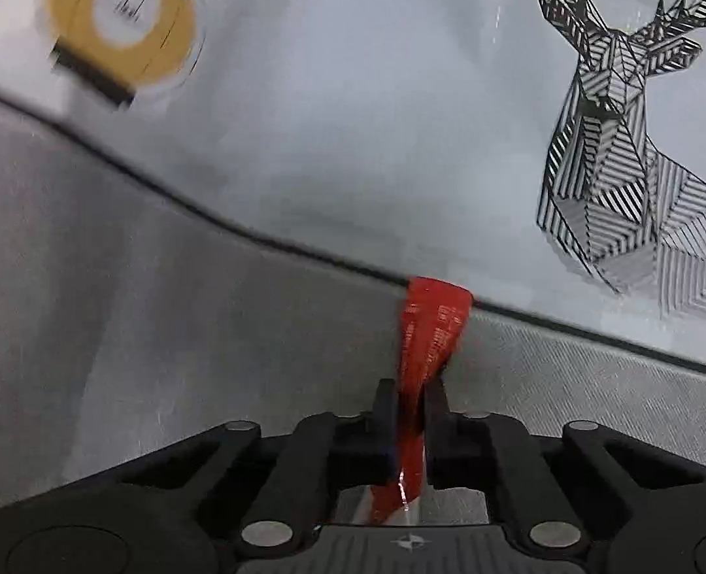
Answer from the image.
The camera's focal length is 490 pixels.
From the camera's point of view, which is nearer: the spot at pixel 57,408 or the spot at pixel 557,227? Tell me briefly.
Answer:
The nearer one is the spot at pixel 57,408.
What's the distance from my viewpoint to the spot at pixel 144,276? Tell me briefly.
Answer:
It's about 0.174m away.
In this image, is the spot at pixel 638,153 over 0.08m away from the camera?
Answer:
yep
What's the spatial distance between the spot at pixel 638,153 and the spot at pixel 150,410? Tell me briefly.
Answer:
Just about 0.230m.
